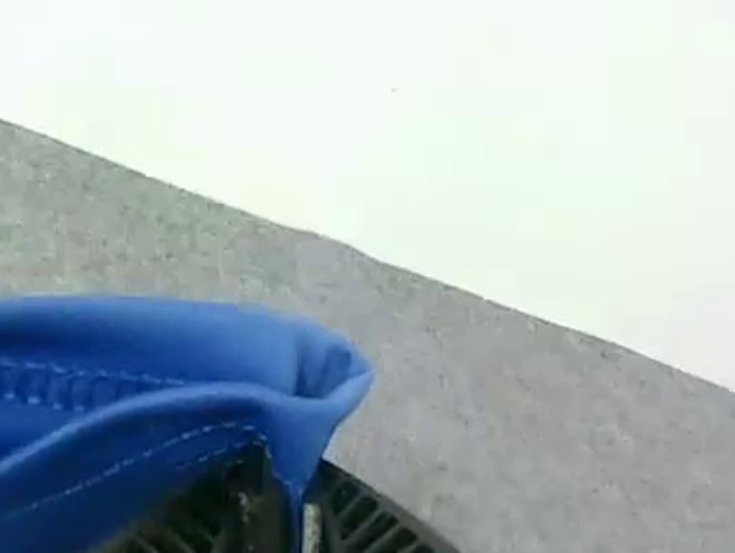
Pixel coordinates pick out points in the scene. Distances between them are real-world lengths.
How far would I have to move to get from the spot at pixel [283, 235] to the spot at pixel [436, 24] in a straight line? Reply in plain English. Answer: ~17.0 cm
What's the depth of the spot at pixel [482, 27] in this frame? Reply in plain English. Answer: I'd say 48.3 cm.
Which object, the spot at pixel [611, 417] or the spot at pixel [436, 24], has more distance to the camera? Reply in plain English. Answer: Probably the spot at pixel [611, 417].
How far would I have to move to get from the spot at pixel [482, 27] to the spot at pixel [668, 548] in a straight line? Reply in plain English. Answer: 33.1 cm
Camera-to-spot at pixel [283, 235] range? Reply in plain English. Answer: 57.4 cm from the camera.
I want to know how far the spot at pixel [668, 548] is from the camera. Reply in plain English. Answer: 53.1 cm.
